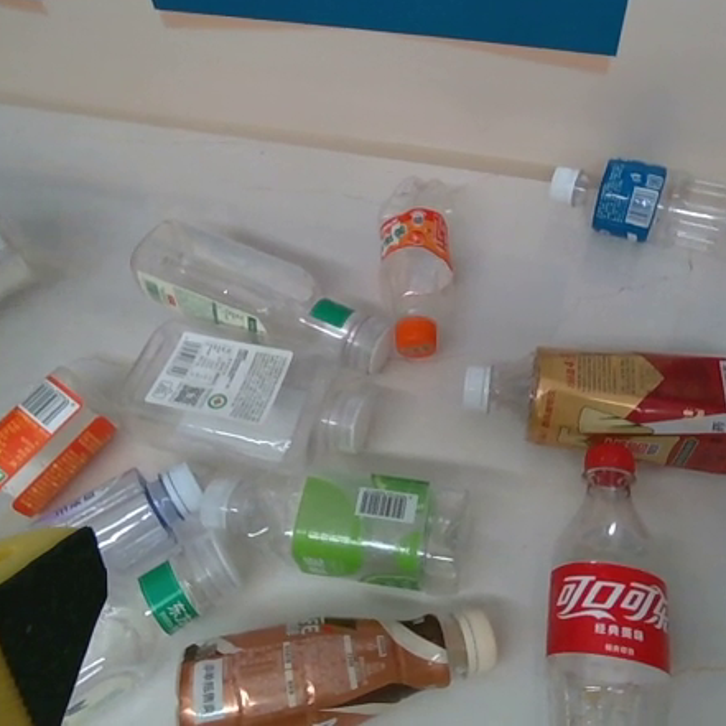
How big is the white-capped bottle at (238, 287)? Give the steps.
Real size: about 20.6 cm
Edges: (135, 252), (391, 339)
Size in the image = sqrt((391 - 135)^2 + (339 - 252)^2) = 270 px
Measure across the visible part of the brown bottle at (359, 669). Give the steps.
Real size: about 16.2 cm
Edges: (179, 680), (495, 662)
Size in the image = sqrt((495 - 179)^2 + (680 - 662)^2) = 317 px
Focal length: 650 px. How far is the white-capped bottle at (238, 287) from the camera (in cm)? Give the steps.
Distance from the camera = focal length * real size / size in the image = 650 * 20.6 / 270 = 49.6 cm
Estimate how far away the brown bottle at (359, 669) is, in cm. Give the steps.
Distance from the camera = focal length * real size / size in the image = 650 * 16.2 / 317 = 33.2 cm
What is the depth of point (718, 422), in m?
0.382
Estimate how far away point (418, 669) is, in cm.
33.3
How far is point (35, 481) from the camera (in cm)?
40.3
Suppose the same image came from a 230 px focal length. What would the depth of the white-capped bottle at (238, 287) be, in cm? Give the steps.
Distance from the camera = focal length * real size / size in the image = 230 * 20.6 / 270 = 17.5 cm
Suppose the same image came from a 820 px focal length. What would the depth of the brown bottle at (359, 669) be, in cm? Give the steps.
Distance from the camera = focal length * real size / size in the image = 820 * 16.2 / 317 = 41.9 cm
